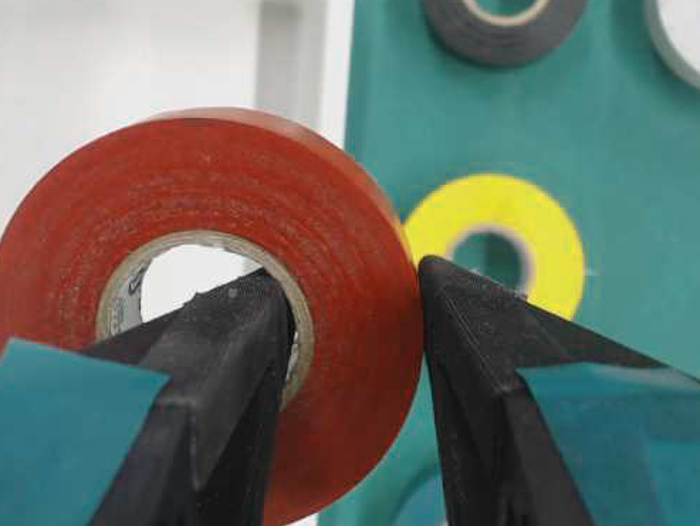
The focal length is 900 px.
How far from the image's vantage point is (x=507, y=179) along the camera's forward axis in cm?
36.1

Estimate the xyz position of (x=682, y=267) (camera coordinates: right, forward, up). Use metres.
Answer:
(0.139, 0.379, -0.002)

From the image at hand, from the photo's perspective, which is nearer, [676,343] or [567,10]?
[676,343]

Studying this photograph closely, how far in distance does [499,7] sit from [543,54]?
0.110ft

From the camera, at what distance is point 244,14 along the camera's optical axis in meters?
0.384

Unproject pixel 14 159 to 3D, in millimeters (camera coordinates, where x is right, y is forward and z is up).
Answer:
(-144, 386, 44)

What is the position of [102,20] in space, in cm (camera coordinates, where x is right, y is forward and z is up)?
(-10.6, 38.5, 10.4)

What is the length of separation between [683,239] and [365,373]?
0.288 m

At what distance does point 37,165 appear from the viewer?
0.386 metres

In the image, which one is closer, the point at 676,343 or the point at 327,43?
the point at 676,343

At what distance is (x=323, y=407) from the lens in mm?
129

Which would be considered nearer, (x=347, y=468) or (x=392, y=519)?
(x=347, y=468)

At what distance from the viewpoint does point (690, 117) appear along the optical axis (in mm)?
378

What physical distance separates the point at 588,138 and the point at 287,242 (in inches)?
11.18

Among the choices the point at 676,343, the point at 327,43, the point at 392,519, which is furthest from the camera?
the point at 392,519

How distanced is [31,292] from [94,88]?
279mm

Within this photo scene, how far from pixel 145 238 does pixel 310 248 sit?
0.022m

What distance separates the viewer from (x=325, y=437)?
0.131 m

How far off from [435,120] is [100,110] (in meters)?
0.143

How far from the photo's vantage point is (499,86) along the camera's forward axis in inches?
14.91

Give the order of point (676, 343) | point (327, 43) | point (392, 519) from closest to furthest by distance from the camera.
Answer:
point (676, 343) → point (327, 43) → point (392, 519)

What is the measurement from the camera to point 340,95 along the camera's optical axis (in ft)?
1.154

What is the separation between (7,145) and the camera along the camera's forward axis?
1.266 ft
